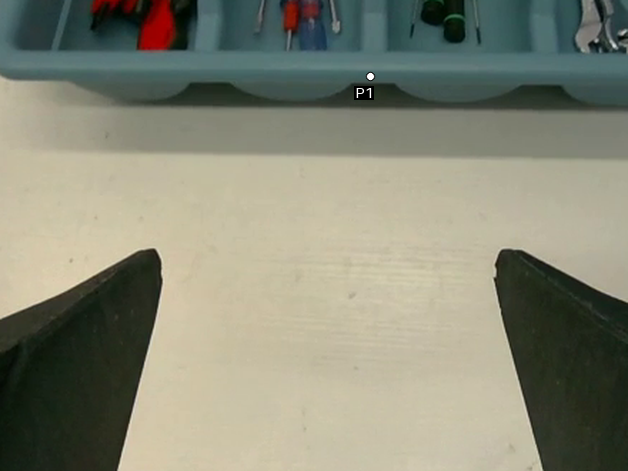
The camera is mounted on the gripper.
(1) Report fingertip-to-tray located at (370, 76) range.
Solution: Looks like 212 millimeters.
